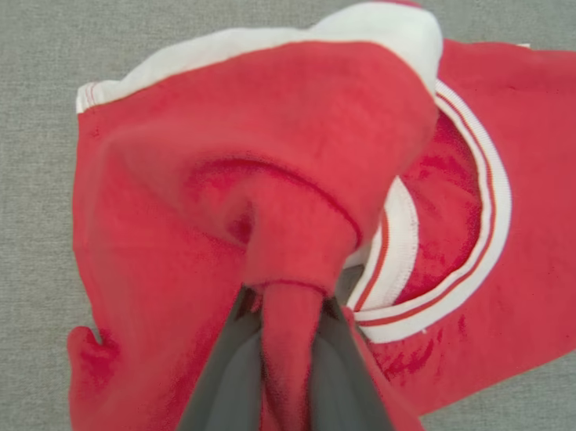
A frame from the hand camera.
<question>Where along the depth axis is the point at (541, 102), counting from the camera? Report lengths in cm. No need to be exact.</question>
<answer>I'd estimate 20cm.</answer>
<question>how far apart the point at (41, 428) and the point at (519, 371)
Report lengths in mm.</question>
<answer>I get 231mm.</answer>
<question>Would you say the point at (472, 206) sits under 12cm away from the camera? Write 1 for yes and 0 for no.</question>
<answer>0</answer>
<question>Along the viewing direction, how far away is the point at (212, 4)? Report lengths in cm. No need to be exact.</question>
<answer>23cm from the camera.</answer>
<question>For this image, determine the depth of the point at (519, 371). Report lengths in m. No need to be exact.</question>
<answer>Roughly 0.18m.</answer>
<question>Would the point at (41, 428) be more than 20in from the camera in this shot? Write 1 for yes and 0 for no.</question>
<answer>0</answer>
